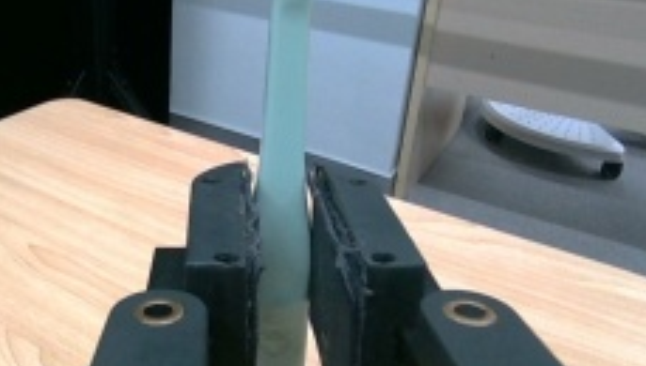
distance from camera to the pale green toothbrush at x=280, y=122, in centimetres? 10 centimetres
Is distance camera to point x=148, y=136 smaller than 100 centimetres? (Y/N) Y
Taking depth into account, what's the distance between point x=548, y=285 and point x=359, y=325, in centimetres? 31 centimetres
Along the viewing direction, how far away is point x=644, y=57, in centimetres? 131 centimetres
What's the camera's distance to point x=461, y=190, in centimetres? 175 centimetres
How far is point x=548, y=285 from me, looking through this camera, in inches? 14 inches
